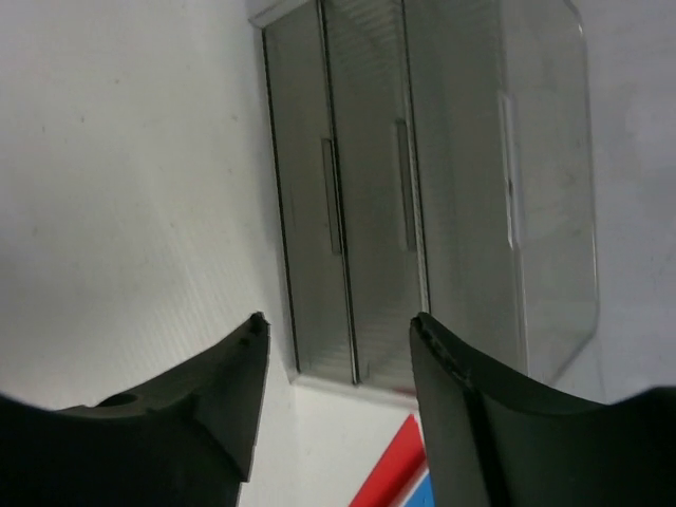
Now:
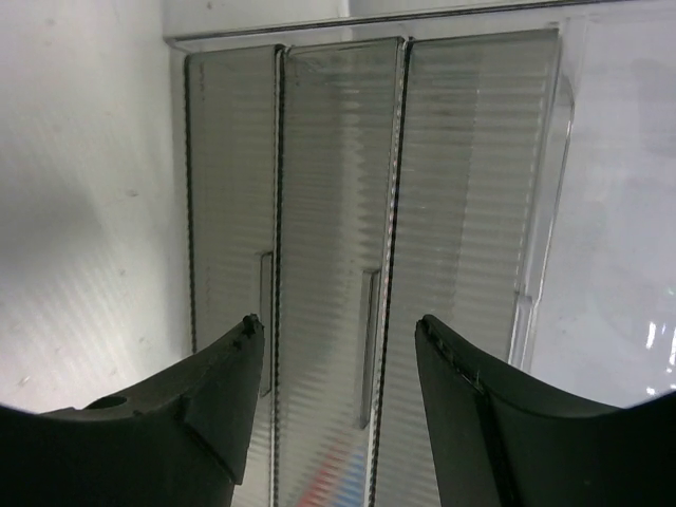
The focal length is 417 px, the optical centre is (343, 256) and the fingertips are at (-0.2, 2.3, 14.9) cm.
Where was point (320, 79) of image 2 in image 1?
[347, 11]
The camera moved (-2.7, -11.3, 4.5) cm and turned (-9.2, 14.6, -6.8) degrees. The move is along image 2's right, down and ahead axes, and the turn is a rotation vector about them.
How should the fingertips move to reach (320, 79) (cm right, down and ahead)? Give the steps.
Match in image 1: (347, 11)
Lens distortion: small
Without the rotation = (347, 11) rotated by (9.2, -14.6, 6.8) degrees = (271, -101)
Shift in y = -101 − 79 = -180 px
Pixels from centre = -101 − 256 = -357 px
Depth = (focal length × move down − pixels from centre × move ahead) ÷ shift = (417 × (-11.3) − (-357) × 4.5) ÷ (-180) = (-4712.1 − (-1606.5)) ÷ (-180) = -3105.6 ÷ (-180) = 17.3 cm
Right of the camera = (x − centre x) × depth ÷ focal length = (320 − 343) × 17.3 ÷ 417 = -1.0 cm
Down from the camera = (y − centre y) × depth ÷ focal length = (79 − 256) × 17.3 ÷ 417 = -7.3 cm
Offset = (right, down, depth) − fingertips = (-1.0, -7.3, 17.3) − (-0.2, 2.3, 14.9) = (-0.8, -9.6, 2.4) cm
Between the fingers? no
